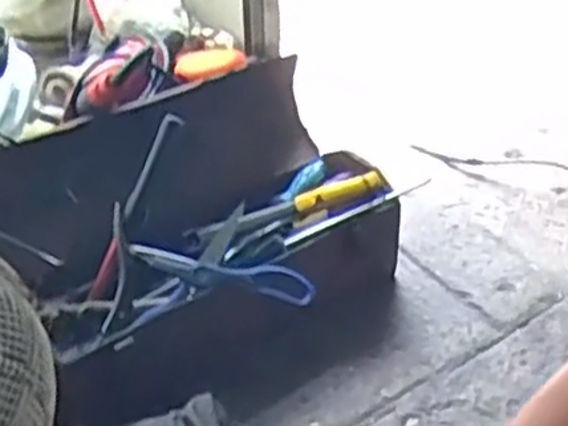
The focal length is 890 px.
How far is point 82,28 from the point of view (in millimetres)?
1114

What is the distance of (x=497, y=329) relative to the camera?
3.476 feet

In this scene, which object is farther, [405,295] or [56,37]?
[56,37]

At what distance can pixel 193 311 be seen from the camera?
3.272ft

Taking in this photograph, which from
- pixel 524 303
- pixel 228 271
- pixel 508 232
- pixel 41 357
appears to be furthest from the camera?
pixel 508 232

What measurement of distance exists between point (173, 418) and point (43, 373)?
31.9 cm

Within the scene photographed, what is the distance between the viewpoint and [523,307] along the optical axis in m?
1.084

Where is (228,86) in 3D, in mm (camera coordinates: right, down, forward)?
(-67, -157, 1128)

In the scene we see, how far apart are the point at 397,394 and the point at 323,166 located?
0.306 meters

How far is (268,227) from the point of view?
104.2 centimetres

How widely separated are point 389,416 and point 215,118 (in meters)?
0.448

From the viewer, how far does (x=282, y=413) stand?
3.230ft

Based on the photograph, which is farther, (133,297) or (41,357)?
(133,297)

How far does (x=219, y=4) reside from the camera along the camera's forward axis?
1226mm

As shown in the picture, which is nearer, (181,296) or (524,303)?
(181,296)

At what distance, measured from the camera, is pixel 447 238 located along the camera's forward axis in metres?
1.189

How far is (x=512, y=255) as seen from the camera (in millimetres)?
1169

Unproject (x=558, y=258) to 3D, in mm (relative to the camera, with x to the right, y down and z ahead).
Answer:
(374, 62, 1179)

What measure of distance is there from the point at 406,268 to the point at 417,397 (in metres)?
0.226

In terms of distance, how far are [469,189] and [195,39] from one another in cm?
43.7

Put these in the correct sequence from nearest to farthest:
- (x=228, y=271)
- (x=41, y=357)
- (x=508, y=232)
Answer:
(x=41, y=357)
(x=228, y=271)
(x=508, y=232)

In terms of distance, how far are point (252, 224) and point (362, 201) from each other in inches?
5.20

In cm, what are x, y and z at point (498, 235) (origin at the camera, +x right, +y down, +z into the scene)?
(29.5, 3.1, 120.1)
